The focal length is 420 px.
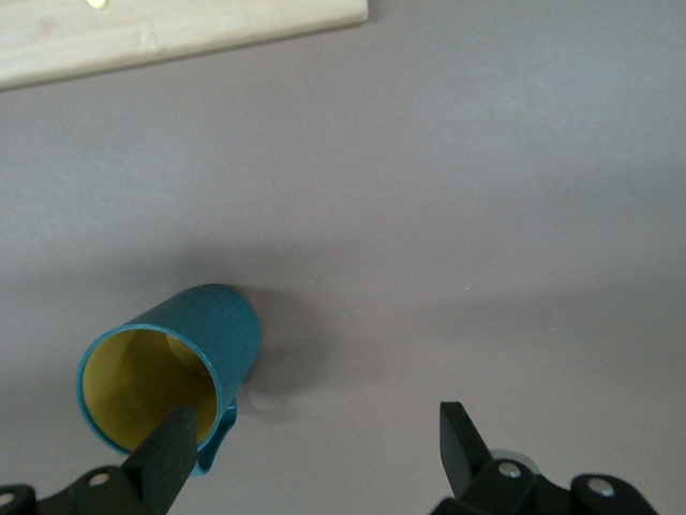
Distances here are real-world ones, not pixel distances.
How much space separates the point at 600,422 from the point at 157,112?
38.8cm

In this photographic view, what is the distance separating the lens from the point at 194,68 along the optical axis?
0.276 m

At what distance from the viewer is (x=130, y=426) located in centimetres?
24.4

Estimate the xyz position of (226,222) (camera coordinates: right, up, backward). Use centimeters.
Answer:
(-8.4, 2.6, -29.4)

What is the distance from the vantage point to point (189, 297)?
0.905 feet

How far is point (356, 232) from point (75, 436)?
28.1 cm

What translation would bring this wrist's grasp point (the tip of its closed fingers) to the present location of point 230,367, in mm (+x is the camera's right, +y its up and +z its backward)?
(-55, -2, -74)

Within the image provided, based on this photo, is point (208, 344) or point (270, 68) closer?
point (208, 344)

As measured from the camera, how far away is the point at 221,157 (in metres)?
0.286

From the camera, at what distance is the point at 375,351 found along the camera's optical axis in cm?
30.4

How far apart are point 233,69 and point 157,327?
174 millimetres

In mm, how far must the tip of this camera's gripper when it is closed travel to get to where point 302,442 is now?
179

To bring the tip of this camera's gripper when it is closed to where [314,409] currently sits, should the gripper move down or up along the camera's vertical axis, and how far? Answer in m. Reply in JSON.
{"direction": "down", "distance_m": 0.055}

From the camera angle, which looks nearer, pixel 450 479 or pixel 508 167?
pixel 450 479

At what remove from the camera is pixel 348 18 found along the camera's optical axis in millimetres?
256

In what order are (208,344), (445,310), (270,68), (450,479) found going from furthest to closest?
(445,310), (270,68), (208,344), (450,479)

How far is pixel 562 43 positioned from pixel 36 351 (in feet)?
1.433

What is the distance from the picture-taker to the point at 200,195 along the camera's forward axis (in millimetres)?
291

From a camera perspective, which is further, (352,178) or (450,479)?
(352,178)

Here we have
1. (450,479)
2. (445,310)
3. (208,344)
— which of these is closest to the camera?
(450,479)

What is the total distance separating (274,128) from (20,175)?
0.622 ft

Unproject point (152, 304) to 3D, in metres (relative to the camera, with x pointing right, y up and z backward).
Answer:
(-0.144, -0.034, -0.308)

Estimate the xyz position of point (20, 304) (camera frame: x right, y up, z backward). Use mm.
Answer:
(-249, -34, -315)

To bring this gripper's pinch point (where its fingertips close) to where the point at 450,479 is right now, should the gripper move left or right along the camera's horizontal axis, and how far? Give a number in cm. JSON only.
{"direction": "right", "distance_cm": 4.5}

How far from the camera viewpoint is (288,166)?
0.284 meters

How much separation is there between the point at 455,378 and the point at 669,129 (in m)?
0.218

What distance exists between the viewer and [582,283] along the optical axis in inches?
11.29
